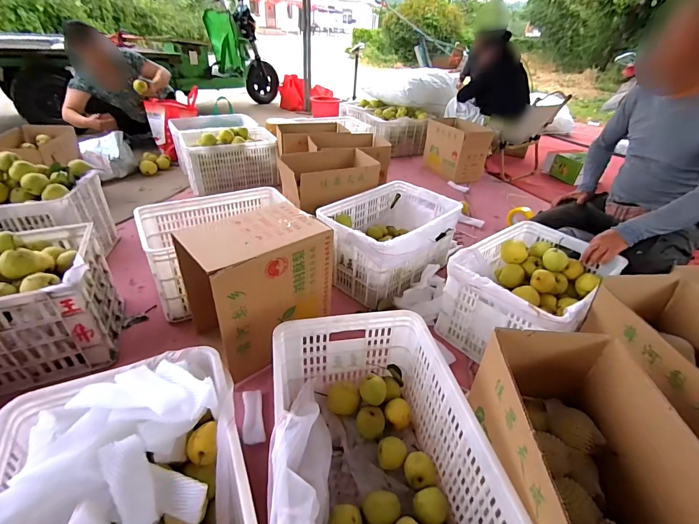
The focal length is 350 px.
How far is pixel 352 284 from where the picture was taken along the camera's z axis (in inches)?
51.25

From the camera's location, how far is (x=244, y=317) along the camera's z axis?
0.884 m

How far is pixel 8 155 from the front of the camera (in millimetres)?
1233

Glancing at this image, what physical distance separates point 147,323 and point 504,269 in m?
1.228

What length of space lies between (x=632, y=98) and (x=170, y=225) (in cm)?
179.0

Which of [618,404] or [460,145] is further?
[460,145]

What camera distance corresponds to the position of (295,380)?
910 millimetres

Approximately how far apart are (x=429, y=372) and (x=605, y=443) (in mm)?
364

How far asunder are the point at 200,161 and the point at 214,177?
0.121 metres

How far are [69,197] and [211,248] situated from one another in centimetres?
79.1

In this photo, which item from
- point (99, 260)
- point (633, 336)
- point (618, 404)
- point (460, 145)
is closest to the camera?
point (618, 404)

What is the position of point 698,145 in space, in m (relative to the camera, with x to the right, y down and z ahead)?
(1.109, -0.370, 1.108)

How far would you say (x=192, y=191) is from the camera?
80.85 inches

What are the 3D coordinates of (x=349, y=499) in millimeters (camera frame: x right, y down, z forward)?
(1, 518, 760)

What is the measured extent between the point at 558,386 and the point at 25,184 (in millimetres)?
1745

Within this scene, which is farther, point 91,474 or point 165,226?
point 165,226

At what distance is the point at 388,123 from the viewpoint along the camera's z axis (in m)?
2.601

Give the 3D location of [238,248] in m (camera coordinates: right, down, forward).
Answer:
(-0.272, -0.033, 0.850)

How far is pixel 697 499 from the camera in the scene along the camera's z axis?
20.36 inches

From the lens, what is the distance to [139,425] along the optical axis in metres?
0.601

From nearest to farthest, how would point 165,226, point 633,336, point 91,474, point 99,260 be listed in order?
point 91,474
point 633,336
point 99,260
point 165,226

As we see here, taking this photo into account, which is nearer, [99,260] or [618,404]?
[618,404]

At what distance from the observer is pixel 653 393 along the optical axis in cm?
60.8
